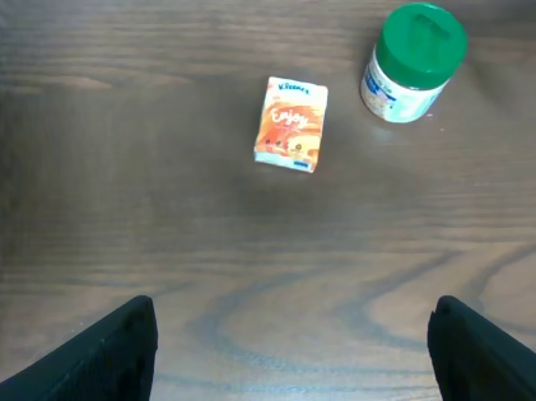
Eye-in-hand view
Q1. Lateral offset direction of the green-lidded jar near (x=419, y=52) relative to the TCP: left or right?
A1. Right.

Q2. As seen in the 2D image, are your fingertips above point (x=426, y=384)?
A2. Yes.

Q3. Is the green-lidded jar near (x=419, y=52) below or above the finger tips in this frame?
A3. Above.

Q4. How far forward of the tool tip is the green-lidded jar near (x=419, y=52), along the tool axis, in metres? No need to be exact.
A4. About 0.25 metres.

